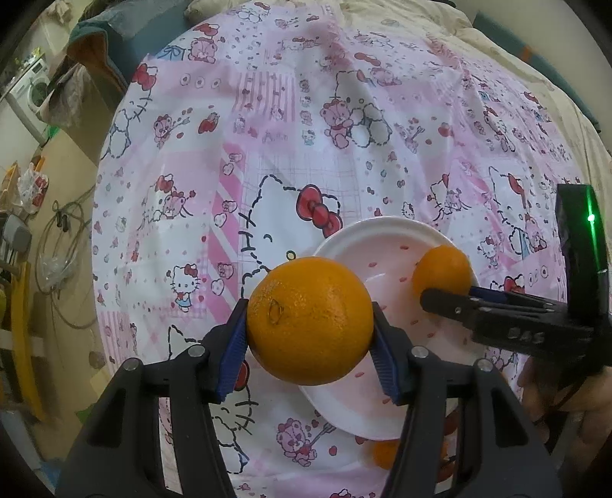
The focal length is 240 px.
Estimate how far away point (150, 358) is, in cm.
15.0
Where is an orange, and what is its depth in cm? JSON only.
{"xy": [309, 313], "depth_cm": 8.7}
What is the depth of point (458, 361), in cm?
17.6
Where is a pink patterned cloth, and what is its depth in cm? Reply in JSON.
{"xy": [275, 126], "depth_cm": 24.6}
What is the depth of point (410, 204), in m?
0.229
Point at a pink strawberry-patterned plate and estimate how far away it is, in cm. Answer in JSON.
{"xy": [381, 248], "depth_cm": 21.0}
